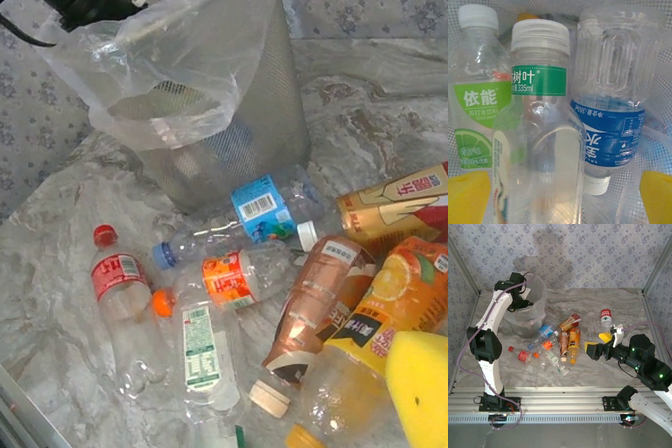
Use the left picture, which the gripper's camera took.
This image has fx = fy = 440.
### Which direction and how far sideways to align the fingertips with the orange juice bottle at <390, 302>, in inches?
right 7.1 in

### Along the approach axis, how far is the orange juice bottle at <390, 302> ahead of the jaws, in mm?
approximately 209 mm

